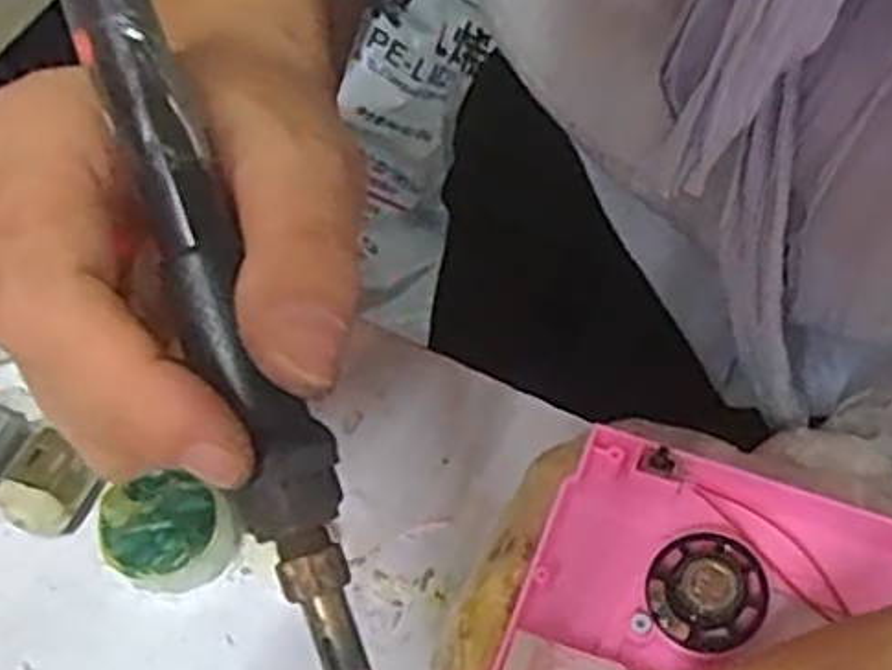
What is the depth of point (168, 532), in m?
0.270
